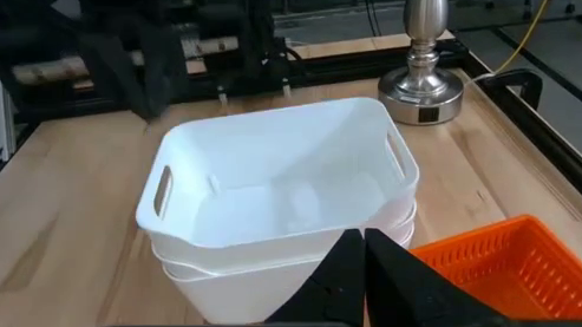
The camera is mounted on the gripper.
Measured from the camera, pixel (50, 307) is 37.6 cm away.
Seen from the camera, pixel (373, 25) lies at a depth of 299.3 cm.
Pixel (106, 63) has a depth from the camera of 29.7 cm.
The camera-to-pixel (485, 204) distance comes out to 39.7 cm.
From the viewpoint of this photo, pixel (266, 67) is 64.6 cm away.
